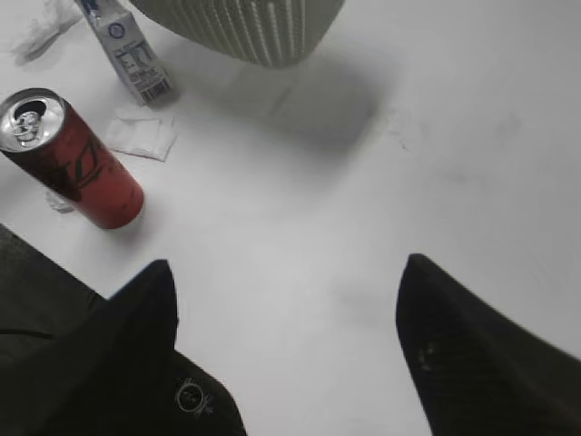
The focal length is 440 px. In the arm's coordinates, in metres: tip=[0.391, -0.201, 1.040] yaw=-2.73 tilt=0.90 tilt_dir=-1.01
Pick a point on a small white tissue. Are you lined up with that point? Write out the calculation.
Small white tissue: at (143, 133)
Spot straight below the gripper: (342, 377)
Gap right in the picture ≈ -0.187 m
Gap up in the picture ≈ 0.237 m
Picture right, in the arm's axes = (cos(yaw), sin(yaw)) = (cos(-2.73), sin(-2.73)) = (-0.916, -0.400)
Picture up, in the arm's axes = (-sin(yaw), cos(yaw)) = (0.400, -0.916)
Move = gap right · picture right + gap up · picture up = -0.187 · (-0.916, -0.400) + 0.237 · (0.400, -0.916) = (0.266, -0.142) m
New position = tip + move = (0.391, -0.201) + (0.266, -0.142) = (0.657, -0.343) m
Length of the move = √(0.266² + (-0.142)²) = 0.302 m
Lined up (within 0.02 m)? 0.302 ≥ 0.02, so no
